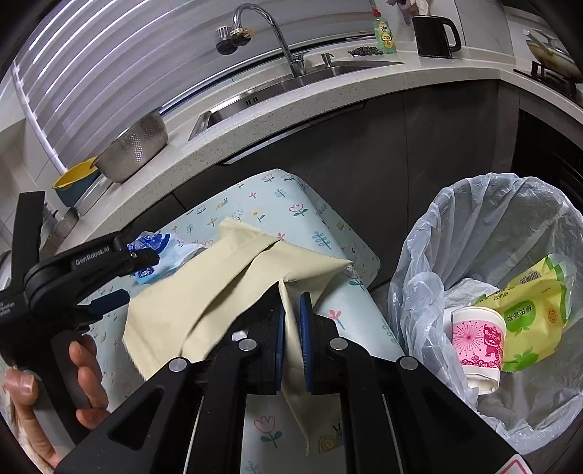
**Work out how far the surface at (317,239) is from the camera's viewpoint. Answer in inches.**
7.8

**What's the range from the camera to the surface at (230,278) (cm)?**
13.0

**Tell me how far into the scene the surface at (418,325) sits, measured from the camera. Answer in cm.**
11.4

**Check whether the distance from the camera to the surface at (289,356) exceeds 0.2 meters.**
no

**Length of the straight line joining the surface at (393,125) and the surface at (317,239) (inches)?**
15.3

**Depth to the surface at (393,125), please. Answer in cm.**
41.0

